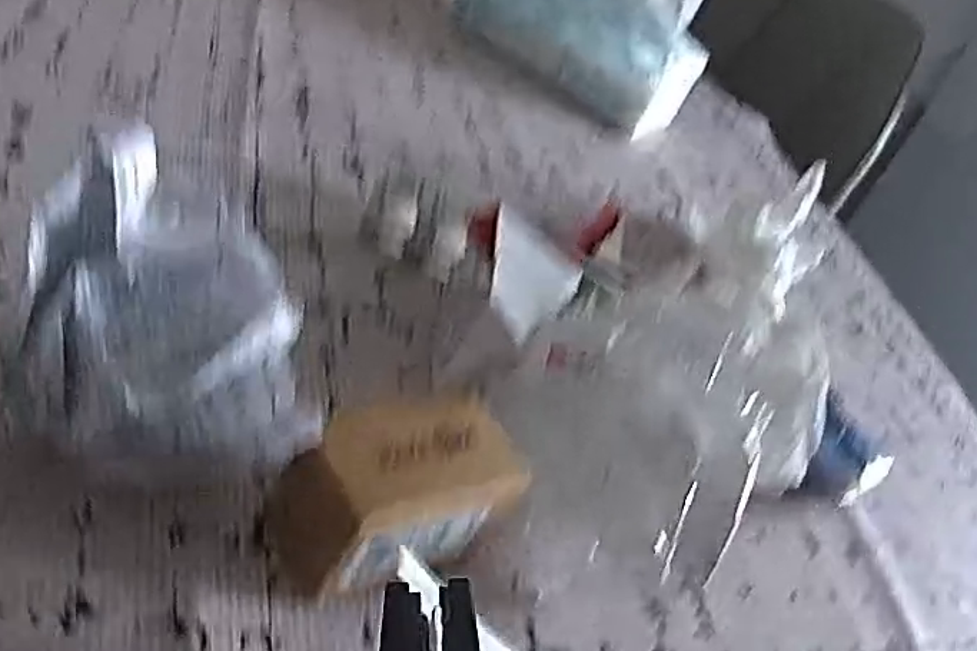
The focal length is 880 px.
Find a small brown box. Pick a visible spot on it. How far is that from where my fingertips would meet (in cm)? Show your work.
Where the fingertips would meet: at (414, 617), depth ≈ 13.1 cm
Small brown box: at (406, 472), depth ≈ 17.6 cm
Ahead = object depth - fingertip depth = 17.6 - 13.1 = 4.5 cm
Right of the fingertips ≈ -0.2 cm
Down from the fingertips ≈ -1.8 cm
Total distance = √(ahead² + right² + down²) = √(4.5² + (-0.2)² + (-1.8)²) = 4.9 cm
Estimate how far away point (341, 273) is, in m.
0.27
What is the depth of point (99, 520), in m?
0.17
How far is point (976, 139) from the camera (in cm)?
117.0
